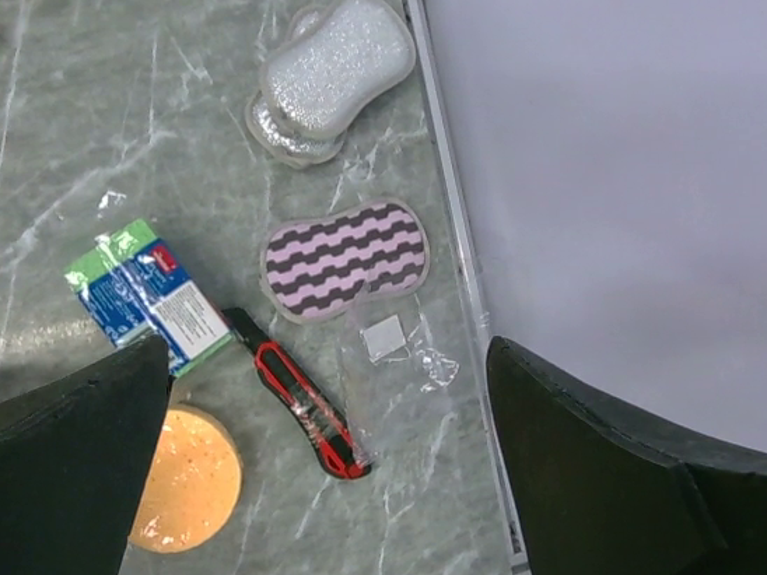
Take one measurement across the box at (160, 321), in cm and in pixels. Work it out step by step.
Actual size ≈ 11.8 cm
Opposite edges: (98, 240), (194, 365)
Apparent size = √((194 − 98)² + (365 − 240)²) = 158 px
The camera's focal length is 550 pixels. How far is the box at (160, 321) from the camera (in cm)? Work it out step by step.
Depth = focal length × actual size ÷ apparent size = 550 × 11.8 ÷ 158 = 41.1 cm
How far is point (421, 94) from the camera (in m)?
0.540
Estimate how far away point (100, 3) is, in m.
0.486
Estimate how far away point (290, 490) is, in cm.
48.0
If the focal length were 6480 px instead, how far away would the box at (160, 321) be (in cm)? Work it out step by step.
Depth = focal length × actual size ÷ apparent size = 6480 × 11.8 ÷ 158 = 483.9 cm
